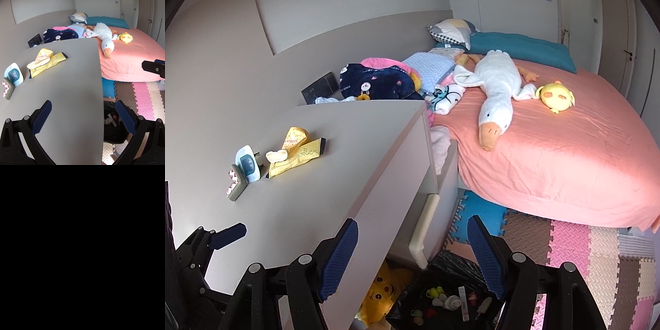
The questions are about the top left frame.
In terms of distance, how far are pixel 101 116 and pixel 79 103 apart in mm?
55

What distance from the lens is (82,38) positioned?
1.197 ft

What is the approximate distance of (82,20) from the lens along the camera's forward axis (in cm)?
130.9

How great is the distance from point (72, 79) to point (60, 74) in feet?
0.150

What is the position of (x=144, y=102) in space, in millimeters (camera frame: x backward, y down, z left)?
(-791, 277, -848)

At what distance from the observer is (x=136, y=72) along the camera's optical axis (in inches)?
32.64

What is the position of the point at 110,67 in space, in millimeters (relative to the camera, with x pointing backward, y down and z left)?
(-829, -171, -307)

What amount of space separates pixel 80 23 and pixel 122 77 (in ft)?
4.814

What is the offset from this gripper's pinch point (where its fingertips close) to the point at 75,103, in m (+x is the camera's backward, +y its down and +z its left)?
(-0.036, 0.014, 0.018)

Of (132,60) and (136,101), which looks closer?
(132,60)

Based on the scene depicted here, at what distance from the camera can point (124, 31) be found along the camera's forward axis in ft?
3.931

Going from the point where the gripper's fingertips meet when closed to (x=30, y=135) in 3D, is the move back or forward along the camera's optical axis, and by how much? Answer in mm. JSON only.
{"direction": "back", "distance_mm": 89}

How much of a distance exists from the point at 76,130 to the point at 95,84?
0.377 ft

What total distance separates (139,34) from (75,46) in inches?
69.84

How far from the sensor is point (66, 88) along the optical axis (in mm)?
193

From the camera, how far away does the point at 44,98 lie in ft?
0.594

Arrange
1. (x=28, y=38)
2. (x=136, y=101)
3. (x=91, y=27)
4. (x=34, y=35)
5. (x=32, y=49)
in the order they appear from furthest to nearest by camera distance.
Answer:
(x=91, y=27)
(x=136, y=101)
(x=34, y=35)
(x=28, y=38)
(x=32, y=49)

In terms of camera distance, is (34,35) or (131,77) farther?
(131,77)

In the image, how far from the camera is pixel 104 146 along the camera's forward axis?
0.585 metres

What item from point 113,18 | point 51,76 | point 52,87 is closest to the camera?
point 52,87

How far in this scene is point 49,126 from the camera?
0.453 ft

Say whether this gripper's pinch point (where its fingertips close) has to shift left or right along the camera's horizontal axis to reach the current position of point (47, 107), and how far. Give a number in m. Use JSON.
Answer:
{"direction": "left", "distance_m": 0.050}

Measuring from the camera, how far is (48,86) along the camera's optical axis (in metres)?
0.201

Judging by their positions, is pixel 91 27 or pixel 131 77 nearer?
pixel 131 77

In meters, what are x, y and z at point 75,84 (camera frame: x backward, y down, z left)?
(-0.197, 0.006, 0.018)

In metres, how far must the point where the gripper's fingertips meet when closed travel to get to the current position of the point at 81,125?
0.053

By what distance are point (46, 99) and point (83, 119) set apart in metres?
0.102
